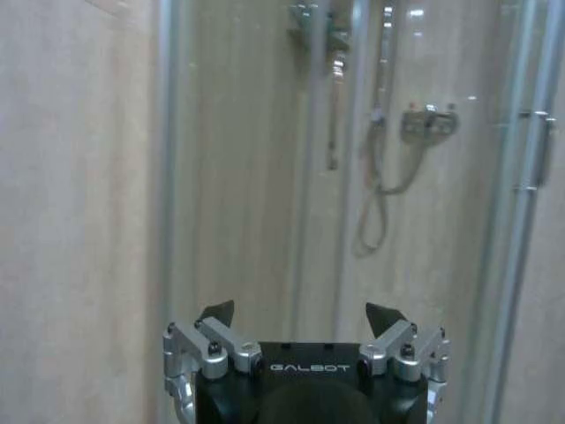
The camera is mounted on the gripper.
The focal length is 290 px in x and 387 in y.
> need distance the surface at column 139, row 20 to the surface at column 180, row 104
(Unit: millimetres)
Just about 143 mm.
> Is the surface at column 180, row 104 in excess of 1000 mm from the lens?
no
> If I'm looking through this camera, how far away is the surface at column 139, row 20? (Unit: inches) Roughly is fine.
About 22 in.
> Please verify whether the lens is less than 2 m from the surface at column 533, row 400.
yes
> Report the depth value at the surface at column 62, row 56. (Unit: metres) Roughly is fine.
Around 0.46 m.
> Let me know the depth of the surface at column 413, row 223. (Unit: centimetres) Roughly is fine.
About 116 cm from the camera.
